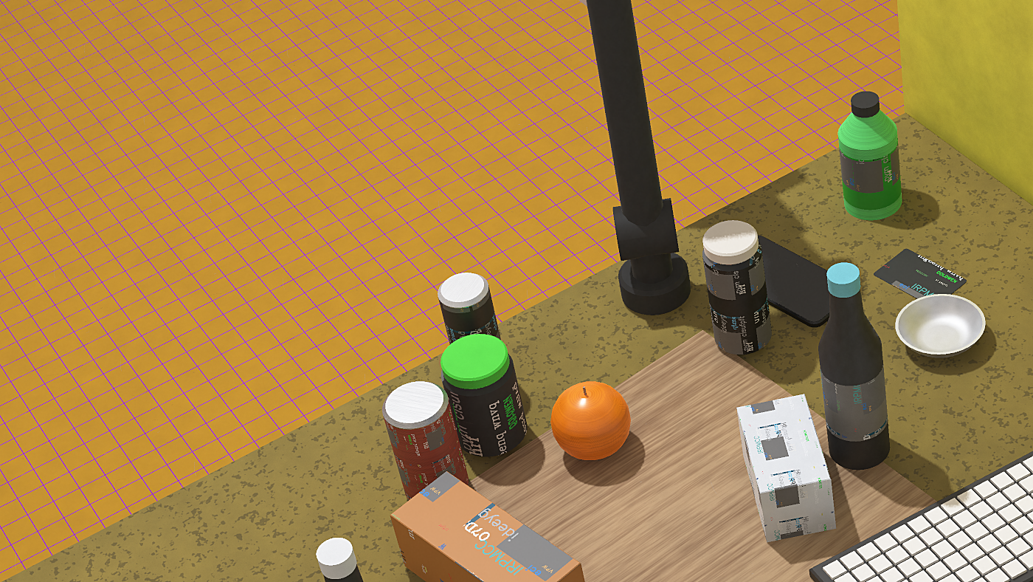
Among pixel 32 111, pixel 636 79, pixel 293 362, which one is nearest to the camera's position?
pixel 636 79

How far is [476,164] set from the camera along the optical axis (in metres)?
4.22

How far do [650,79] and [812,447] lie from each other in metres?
2.21

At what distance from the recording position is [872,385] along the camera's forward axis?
2186mm

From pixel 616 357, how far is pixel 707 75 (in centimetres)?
195.0

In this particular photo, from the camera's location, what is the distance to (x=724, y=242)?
2324mm

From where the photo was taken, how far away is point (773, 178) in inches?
159.55

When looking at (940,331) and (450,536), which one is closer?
(450,536)

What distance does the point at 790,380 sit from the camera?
2.37m

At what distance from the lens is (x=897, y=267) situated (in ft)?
8.09

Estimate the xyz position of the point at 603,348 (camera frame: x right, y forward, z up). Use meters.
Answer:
(0.093, 2.447, -0.062)

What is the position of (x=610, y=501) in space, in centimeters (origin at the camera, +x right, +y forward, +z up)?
(9.3, 227.8, -20.8)

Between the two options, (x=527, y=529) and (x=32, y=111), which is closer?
(x=527, y=529)

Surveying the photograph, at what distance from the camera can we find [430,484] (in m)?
2.23

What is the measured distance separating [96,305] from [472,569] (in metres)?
2.10

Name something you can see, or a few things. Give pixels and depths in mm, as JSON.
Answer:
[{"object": "card", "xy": [919, 275], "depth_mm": 2451}, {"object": "box", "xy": [786, 468], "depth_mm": 2176}]

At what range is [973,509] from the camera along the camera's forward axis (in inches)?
85.43

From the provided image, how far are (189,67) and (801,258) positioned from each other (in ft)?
7.77
